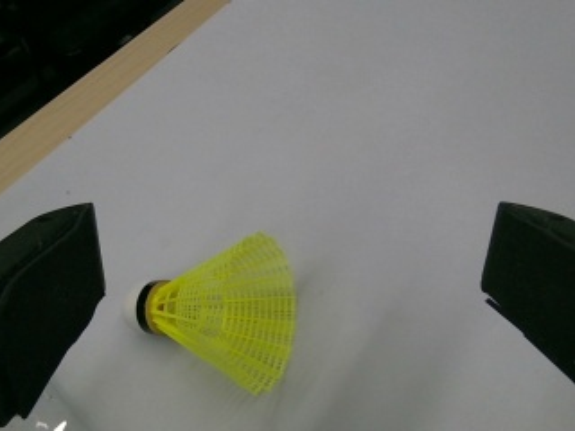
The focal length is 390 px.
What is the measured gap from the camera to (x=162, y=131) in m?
0.287

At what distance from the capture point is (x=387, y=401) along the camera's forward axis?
166 millimetres

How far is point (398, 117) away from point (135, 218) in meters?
0.183

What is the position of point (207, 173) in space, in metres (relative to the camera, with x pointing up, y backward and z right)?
(0.028, -0.256, -0.053)

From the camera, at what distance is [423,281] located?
0.639ft

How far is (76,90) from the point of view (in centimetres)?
37.6

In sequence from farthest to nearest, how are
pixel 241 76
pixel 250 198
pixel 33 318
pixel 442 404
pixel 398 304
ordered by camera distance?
pixel 241 76, pixel 250 198, pixel 398 304, pixel 442 404, pixel 33 318

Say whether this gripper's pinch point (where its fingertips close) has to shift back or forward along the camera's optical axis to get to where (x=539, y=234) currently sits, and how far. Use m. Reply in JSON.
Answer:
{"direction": "back", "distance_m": 0.047}

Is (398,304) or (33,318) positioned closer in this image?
(33,318)

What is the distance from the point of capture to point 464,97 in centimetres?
26.4

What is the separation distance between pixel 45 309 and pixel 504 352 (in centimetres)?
17.6

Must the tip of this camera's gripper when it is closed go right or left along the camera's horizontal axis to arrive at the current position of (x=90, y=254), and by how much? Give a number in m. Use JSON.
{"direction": "left", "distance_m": 0.048}

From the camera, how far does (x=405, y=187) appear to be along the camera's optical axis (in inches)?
9.00

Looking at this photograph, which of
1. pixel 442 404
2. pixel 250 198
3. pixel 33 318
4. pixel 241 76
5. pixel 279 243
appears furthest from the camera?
pixel 241 76

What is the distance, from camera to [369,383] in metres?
0.171

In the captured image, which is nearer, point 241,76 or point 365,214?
point 365,214

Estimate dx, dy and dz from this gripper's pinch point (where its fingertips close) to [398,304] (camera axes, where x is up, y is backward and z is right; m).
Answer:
(-0.035, -0.076, 0.049)

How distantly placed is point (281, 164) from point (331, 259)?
76 mm

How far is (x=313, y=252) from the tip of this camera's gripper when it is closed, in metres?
0.100

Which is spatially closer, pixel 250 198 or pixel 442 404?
pixel 442 404

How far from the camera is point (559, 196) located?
21.2 centimetres

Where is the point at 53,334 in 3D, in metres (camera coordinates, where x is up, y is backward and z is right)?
(-0.023, -0.072, -0.045)

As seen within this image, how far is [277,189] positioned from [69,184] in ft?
0.500

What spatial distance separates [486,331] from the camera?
7.00 inches

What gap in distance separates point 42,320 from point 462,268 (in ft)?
0.600

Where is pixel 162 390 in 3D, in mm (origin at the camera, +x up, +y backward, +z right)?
(-82, -180, -59)

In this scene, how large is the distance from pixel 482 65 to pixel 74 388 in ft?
1.054
